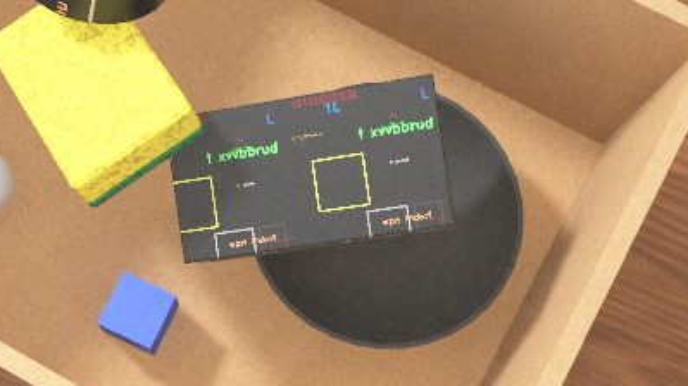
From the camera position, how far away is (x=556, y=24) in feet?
2.05

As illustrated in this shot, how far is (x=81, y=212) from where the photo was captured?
0.69 m

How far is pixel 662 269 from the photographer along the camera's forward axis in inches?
28.21

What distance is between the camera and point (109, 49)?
0.58 meters

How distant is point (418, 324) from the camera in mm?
669

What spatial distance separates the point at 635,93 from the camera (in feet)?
2.14

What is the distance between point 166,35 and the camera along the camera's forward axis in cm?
72.5

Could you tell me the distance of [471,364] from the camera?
2.260 ft

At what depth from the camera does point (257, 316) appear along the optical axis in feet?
2.25
